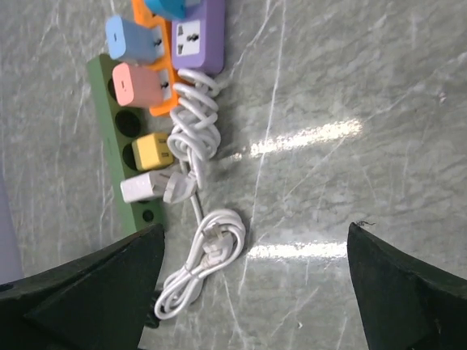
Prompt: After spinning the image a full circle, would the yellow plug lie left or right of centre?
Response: left

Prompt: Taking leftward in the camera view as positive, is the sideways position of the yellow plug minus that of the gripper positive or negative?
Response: positive

